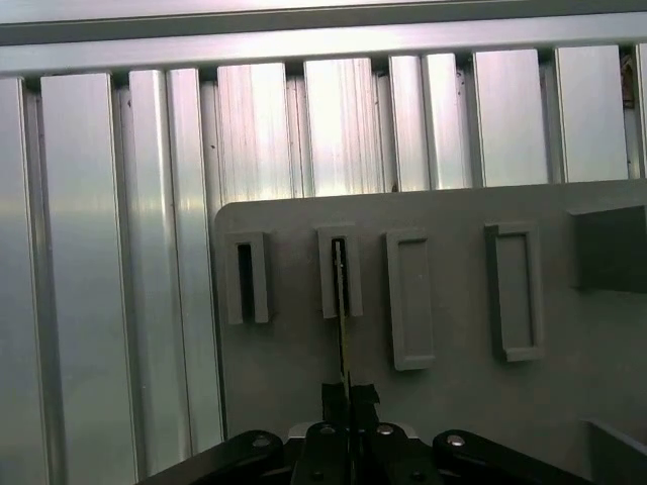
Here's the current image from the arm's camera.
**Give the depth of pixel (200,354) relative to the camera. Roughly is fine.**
0.18 meters

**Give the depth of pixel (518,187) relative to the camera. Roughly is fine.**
0.18 meters

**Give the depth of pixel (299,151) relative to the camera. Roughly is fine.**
0.19 meters

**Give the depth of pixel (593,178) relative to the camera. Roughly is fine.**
0.19 meters

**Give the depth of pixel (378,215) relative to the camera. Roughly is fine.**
0.18 meters

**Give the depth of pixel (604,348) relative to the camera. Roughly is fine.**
0.18 meters

